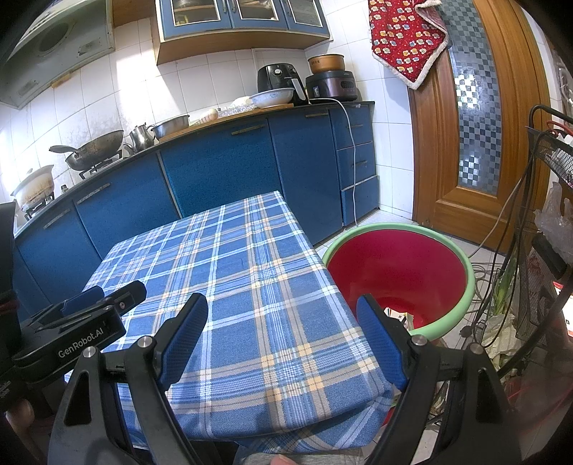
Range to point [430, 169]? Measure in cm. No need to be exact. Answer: 98 cm
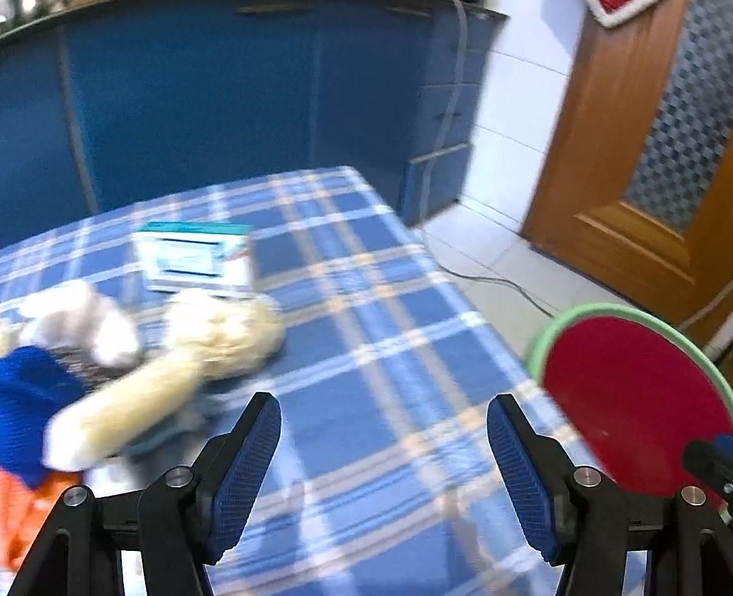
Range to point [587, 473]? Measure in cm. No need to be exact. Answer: 7 cm
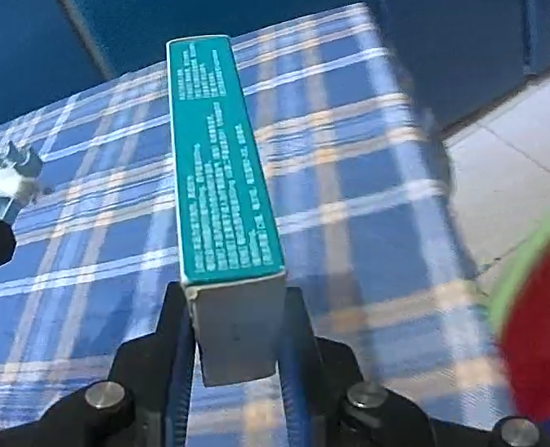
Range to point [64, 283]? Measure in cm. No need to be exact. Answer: 29 cm
